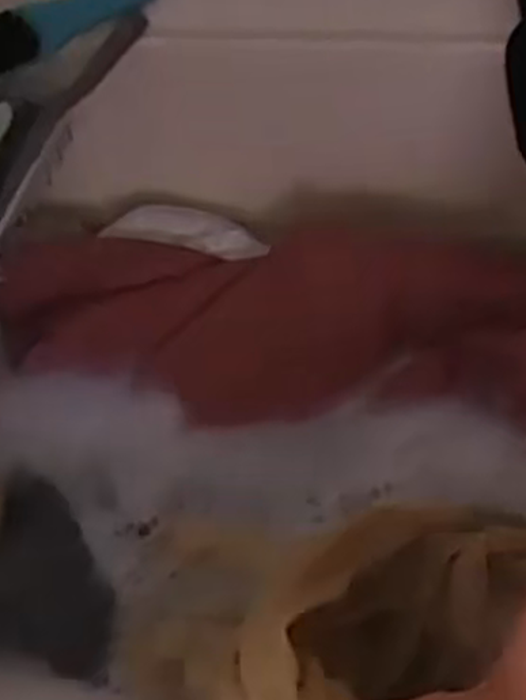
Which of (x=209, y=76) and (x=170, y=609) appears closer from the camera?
(x=170, y=609)

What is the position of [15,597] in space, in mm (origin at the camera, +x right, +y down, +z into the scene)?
(-132, 132, 568)

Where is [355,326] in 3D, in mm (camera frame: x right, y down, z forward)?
(59, -15, 662)

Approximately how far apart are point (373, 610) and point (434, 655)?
40mm

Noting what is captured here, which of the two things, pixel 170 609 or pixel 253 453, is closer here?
pixel 170 609

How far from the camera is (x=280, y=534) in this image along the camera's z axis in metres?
0.595

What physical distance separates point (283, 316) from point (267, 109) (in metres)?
0.139

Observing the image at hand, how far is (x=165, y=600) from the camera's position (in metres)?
0.573

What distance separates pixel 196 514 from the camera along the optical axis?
61.0 centimetres

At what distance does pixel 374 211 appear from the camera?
708 millimetres

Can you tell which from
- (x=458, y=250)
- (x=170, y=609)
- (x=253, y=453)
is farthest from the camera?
(x=458, y=250)

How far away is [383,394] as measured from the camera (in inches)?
25.20

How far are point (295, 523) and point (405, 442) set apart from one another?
0.082m

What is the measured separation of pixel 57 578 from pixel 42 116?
0.917 feet

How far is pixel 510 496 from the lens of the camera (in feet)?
1.897

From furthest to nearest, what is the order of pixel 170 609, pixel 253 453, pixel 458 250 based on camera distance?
pixel 458 250 → pixel 253 453 → pixel 170 609

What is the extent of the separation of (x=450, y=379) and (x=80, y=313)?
0.242 meters

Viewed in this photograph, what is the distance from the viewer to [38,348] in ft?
2.258

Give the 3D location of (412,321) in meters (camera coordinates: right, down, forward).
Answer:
(0.095, -0.018, 0.658)

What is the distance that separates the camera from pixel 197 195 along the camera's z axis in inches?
29.32

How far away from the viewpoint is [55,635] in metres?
0.557

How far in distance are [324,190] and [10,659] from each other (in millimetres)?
363

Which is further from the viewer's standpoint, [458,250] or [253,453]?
[458,250]
